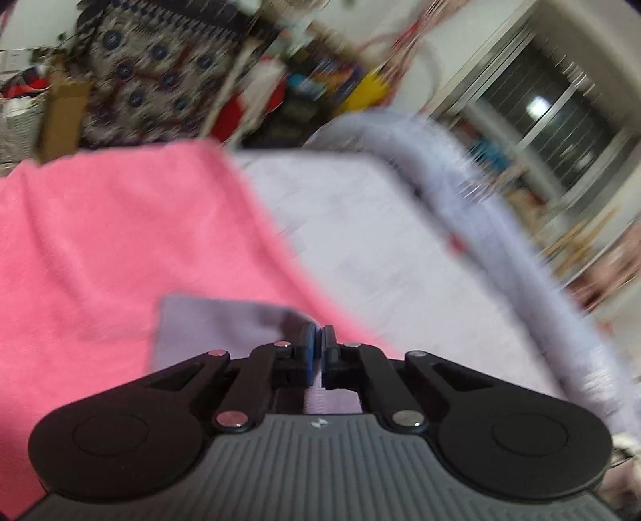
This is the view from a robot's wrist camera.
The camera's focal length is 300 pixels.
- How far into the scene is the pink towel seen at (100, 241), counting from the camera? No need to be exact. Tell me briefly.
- The depth of the pink towel seen at (100, 241) is 15 centimeters.
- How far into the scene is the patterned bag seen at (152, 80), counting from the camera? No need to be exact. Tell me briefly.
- The depth of the patterned bag seen at (152, 80) is 79 centimeters.
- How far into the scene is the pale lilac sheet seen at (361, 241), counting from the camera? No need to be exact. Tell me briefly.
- The depth of the pale lilac sheet seen at (361, 241) is 40 centimeters.
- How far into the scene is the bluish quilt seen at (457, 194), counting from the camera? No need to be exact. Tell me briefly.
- The depth of the bluish quilt seen at (457, 194) is 69 centimeters.
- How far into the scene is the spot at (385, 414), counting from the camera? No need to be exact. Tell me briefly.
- The depth of the spot at (385, 414) is 6 centimeters.
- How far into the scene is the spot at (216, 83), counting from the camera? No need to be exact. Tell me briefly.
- The depth of the spot at (216, 83) is 100 centimeters.
